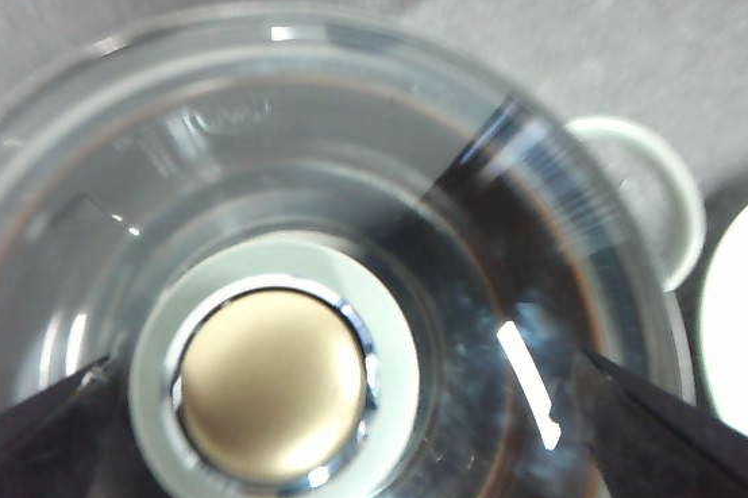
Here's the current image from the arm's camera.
The brass-coloured knob is approximately 0.038 m in width.
The brass-coloured knob is at a depth of 0.130 m.
